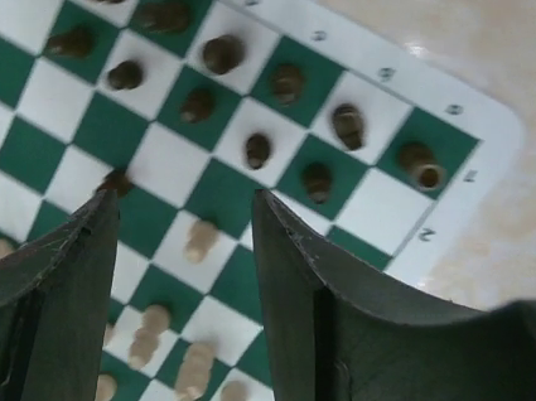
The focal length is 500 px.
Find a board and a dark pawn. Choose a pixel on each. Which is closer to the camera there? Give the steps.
Board: pixel (51, 129), depth ≈ 28.4 cm
Dark pawn: pixel (225, 52), depth ≈ 21.3 cm
Comparison: 21.3 < 28.4
Answer: dark pawn
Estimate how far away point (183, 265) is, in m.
0.286
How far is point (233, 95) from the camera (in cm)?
25.9
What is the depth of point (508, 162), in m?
0.241
